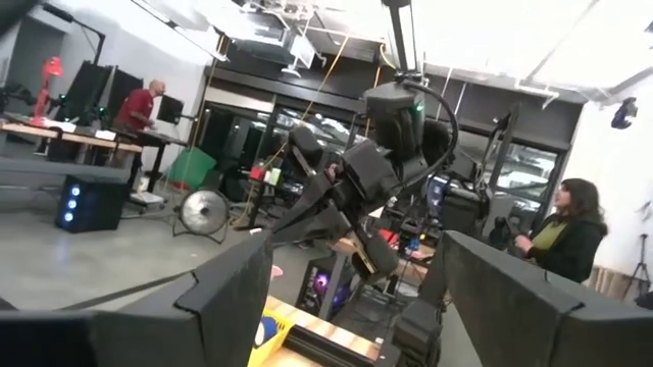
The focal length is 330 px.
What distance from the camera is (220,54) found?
4.963m

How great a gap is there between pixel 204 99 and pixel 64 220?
3.147m

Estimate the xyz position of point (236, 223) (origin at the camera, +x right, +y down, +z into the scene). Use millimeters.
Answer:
(-1266, 509, 4524)

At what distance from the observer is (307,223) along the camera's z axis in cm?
33.8

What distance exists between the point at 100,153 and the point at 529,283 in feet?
13.111

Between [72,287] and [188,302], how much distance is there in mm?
2695

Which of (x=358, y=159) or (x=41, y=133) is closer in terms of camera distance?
(x=358, y=159)

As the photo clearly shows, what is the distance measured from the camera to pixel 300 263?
12.620 feet

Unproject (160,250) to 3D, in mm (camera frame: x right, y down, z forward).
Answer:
(-1603, 608, 3135)

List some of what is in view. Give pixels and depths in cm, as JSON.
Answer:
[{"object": "table", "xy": [328, 327], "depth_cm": 82.2}]

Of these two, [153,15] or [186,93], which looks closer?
[153,15]

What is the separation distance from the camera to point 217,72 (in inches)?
218.01

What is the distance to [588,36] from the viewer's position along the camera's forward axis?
3.245 metres

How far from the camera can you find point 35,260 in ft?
7.504

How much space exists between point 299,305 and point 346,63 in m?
3.864

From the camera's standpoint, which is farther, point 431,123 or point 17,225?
point 17,225

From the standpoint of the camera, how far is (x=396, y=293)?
3.076 meters

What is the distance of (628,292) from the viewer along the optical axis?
384.2 cm
